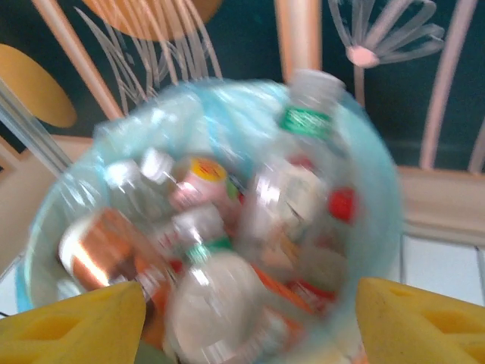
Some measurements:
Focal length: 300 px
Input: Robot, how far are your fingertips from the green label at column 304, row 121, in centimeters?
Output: About 16.0 centimeters
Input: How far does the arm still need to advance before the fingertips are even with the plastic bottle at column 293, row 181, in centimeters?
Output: About 12.9 centimeters
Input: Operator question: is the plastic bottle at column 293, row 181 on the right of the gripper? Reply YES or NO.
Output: YES
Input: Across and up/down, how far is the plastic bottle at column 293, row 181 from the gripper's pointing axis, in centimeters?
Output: 3.5 centimeters to the right; 2.3 centimeters down
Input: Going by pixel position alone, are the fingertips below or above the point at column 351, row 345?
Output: Above
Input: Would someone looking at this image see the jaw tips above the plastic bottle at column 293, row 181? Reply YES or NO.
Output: NO
